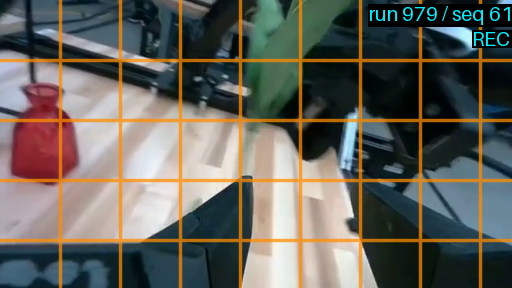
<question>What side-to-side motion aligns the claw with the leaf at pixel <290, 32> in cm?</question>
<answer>The lateral shift required before the jaws line up with the leaf at pixel <290, 32> is 0.4 cm to the left.</answer>
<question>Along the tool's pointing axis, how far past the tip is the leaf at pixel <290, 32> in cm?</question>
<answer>The along-axis distance from the fingertips to the leaf at pixel <290, 32> works out to 5.2 cm.</answer>
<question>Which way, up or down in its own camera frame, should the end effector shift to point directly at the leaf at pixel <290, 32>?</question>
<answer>To line up on the leaf at pixel <290, 32>, the camera view shows the gripper should go up.</answer>
